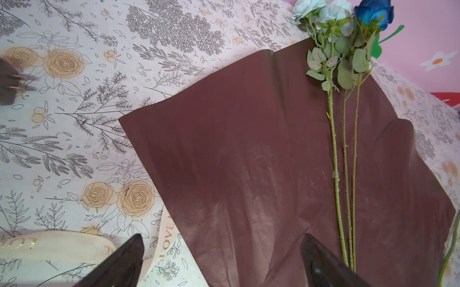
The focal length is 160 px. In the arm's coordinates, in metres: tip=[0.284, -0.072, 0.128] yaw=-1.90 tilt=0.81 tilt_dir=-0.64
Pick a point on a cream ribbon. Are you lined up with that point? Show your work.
Cream ribbon: at (57, 244)
Where the gripper would land if it went straight down: (192, 222)
Offset right in the picture ≈ -0.133 m
Offset up in the picture ≈ -0.015 m
Picture right, in the arm's axes = (cos(yaw), sin(yaw)) = (cos(-1.90), sin(-1.90)) = (-0.323, -0.946)
Picture up, in the arm's axes = (-sin(yaw), cos(yaw)) = (0.946, -0.323)
Move = offset right × picture right + offset up × picture up = -0.133 × (-0.323, -0.946) + (-0.015) × (0.946, -0.323) = (0.029, 0.131) m
New position = tip + move = (0.284, -0.072) + (0.029, 0.131) = (0.313, 0.059) m
Length of the move = √(0.029² + 0.131²) = 0.134 m
Lined up (within 0.02 m)? 0.134 ≥ 0.02, so no
